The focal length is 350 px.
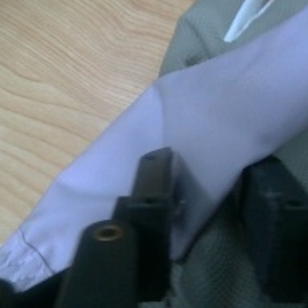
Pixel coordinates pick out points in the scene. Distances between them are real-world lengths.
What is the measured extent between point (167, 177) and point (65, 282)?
37 mm

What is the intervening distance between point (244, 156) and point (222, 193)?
1.2 centimetres

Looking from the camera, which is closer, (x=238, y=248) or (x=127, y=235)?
(x=127, y=235)

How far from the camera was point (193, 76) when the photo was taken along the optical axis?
0.099 meters

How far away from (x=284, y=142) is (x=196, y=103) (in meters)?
0.025

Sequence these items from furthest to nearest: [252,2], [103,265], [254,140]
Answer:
[252,2] → [254,140] → [103,265]

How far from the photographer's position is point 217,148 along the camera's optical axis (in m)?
0.090

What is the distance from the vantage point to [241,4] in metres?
0.148

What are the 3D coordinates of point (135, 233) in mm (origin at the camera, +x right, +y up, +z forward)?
(-4, -16, 70)

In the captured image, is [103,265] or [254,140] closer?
[103,265]

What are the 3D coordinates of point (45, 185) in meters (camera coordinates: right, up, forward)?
(-0.046, -0.013, 0.150)

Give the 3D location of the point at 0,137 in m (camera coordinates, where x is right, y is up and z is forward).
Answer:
(-0.070, 0.008, 0.163)

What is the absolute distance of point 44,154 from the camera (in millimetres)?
156

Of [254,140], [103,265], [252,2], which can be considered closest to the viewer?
[103,265]

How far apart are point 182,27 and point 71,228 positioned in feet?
0.308

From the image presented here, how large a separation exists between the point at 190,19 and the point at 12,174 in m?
0.101

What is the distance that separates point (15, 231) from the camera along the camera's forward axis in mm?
140

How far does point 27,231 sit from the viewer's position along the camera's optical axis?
0.117 meters

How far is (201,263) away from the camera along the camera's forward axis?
0.093 meters

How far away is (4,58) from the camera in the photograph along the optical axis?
0.184 meters

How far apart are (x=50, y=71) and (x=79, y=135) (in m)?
0.041

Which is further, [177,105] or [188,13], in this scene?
[188,13]

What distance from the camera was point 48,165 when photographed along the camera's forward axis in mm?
153
